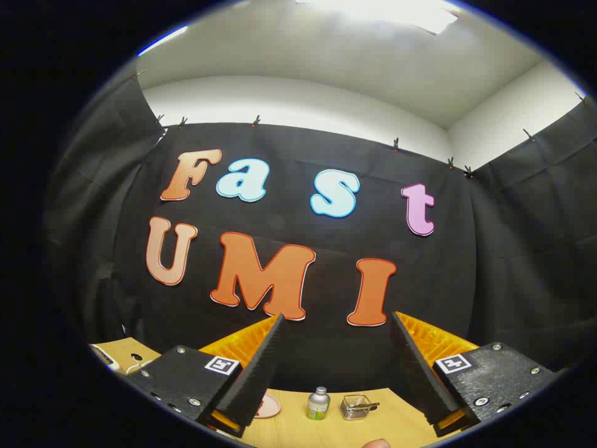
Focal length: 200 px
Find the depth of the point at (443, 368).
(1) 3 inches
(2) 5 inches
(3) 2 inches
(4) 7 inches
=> (3)
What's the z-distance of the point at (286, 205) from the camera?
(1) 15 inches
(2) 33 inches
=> (2)
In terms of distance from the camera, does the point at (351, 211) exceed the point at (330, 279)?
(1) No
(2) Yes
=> (2)
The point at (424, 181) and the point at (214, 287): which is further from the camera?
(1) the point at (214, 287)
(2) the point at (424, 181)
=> (2)
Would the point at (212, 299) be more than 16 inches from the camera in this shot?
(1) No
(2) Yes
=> (2)
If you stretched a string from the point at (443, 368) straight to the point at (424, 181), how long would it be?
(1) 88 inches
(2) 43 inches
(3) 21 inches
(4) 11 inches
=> (2)
